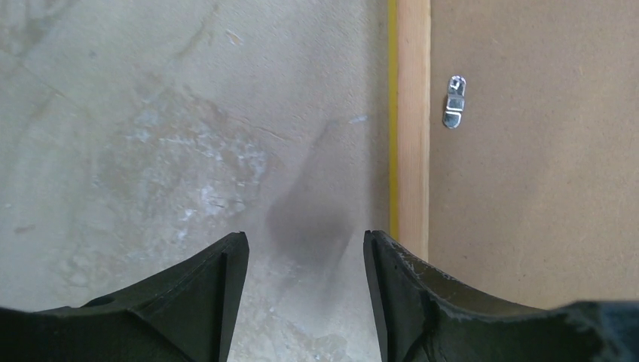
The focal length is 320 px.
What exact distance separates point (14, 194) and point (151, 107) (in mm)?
94

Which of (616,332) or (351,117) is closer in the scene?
(616,332)

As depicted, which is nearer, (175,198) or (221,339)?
(221,339)

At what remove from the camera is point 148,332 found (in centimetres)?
6.4

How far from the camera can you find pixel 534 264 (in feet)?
0.565

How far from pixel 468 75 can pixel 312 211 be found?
10.2 cm

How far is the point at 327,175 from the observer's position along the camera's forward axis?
0.168 m

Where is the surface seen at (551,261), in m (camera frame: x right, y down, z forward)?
(0.122, 0.041, 0.171)

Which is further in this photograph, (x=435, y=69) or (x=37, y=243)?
(x=37, y=243)

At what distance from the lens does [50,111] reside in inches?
6.60

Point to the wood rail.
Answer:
[413,113]

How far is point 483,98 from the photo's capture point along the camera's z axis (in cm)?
15.6

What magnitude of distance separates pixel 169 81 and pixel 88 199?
0.079 meters

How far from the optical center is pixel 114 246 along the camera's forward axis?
0.179 meters

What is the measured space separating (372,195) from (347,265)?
0.135ft

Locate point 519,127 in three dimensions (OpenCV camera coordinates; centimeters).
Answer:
(9.5, -2.7, 15.6)

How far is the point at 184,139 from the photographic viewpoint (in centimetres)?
16.8

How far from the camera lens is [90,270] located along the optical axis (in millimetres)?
182
